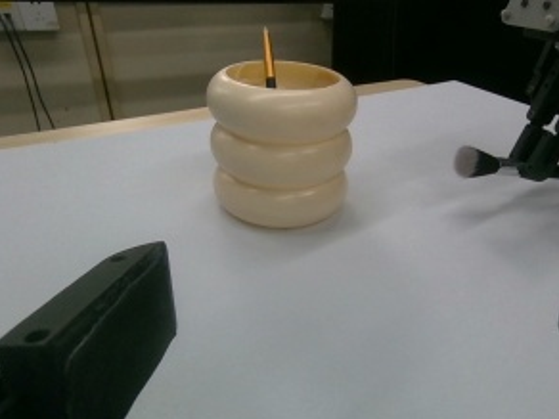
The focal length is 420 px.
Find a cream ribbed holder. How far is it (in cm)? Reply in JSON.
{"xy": [278, 136], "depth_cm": 25.8}
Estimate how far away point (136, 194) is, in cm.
32.9
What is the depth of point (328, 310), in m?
0.239
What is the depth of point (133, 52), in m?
1.394
